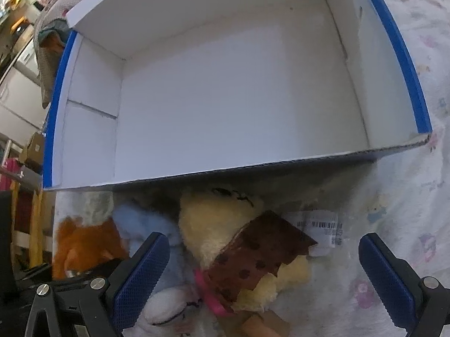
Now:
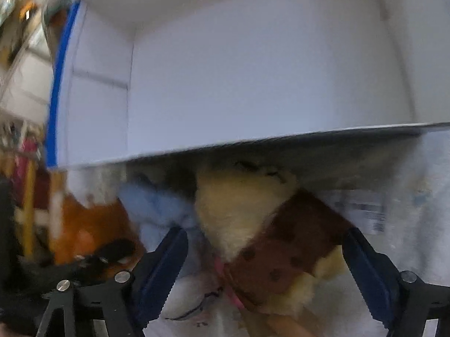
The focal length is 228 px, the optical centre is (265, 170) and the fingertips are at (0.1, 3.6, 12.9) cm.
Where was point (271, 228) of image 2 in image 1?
[239, 239]
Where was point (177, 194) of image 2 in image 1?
[163, 216]
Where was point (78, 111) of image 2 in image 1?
[71, 137]
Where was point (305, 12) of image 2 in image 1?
[276, 54]
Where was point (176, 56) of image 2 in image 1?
[161, 91]
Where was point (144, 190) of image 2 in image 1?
[135, 212]
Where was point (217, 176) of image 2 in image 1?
[197, 200]
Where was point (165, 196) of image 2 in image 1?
[154, 218]
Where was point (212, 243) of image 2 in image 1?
[193, 254]
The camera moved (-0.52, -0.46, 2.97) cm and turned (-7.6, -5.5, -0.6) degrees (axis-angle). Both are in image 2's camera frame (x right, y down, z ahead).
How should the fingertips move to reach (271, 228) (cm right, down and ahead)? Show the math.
Same point in image 1: (239, 239)
Lens distortion: small
With the camera's turn undone = (239, 239) rotated by (7.6, 5.5, 0.6) degrees = (261, 207)
Parallax in y = 207 − 228 = -21 px
Pixels from centre = 207 − 170 = 37 px
Depth = (focal length × move down − pixels from centre × move ahead) ÷ parallax = (228 × (-0.46) − 37 × 2.97) ÷ (-21) = (-104.88 − 109.89) ÷ (-21) = -214.77 ÷ (-21) = 10.2 cm
Right of the camera = (x − centre x) × depth ÷ focal length = (271 − 265) × 10.2 ÷ 228 = 0.3 cm
Down from the camera = (y − centre y) × depth ÷ focal length = (228 − 170) × 10.2 ÷ 228 = 2.6 cm
Offset = (right, down, depth) − fingertips = (0.3, 2.6, 10.2) − (0.1, 3.6, 12.9) = (0.2, -1.0, -2.7) cm
If I closed now, would that point be between the fingertips? maybe
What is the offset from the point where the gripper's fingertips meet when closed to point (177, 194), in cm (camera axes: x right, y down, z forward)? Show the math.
Same point in image 1: (163, 216)
Lens distortion: too large to triangulate
Depth ≈ 15.5 cm
Right of the camera ≈ -6.4 cm
Down from the camera ≈ 1.7 cm
Offset = (right, down, depth) − fingertips = (-6.4, 1.7, 15.5) − (0.1, 3.6, 12.9) = (-6.5, -1.9, 2.6) cm
If I closed now, would that point be between the fingertips? no
